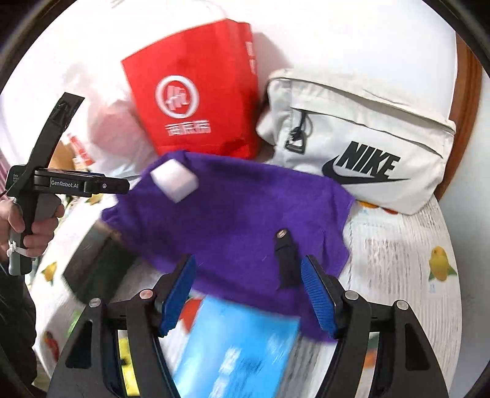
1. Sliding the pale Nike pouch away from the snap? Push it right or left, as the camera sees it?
right
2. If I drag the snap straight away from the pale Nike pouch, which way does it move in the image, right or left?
left
